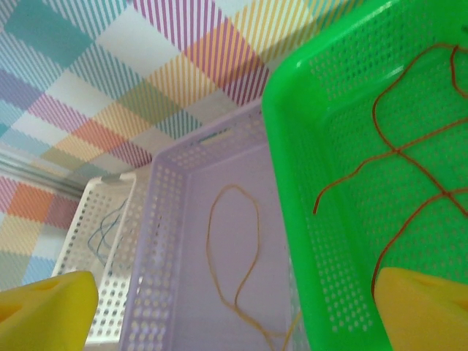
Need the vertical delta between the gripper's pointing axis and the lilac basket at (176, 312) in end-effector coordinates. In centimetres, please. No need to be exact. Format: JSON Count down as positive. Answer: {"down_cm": 31}
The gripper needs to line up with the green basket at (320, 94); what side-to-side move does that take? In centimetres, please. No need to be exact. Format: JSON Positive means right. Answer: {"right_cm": 12}
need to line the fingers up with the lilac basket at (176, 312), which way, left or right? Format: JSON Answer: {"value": "left"}
